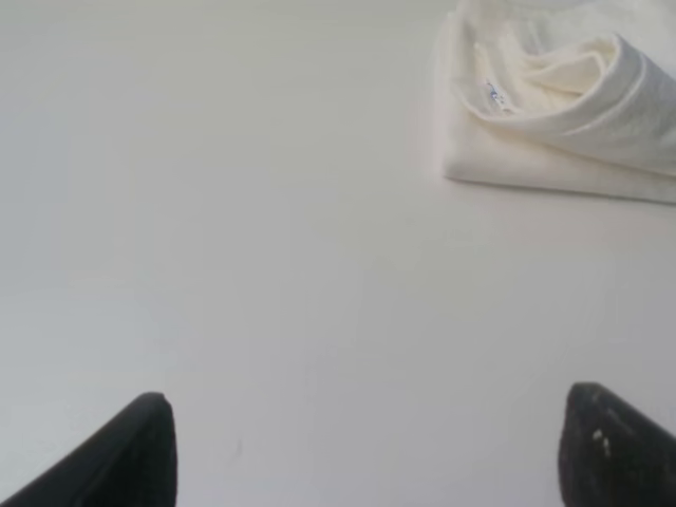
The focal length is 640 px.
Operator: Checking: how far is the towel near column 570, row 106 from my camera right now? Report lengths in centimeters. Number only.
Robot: 38.7
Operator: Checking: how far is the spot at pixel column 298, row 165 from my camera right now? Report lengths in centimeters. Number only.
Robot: 48.5
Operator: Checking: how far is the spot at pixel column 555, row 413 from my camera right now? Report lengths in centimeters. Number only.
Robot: 38.1
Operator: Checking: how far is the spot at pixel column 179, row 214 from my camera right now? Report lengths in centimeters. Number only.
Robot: 47.0
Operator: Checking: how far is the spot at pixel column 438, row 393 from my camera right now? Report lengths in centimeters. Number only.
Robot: 39.0
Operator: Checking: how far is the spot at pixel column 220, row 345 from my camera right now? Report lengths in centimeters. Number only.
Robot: 41.5
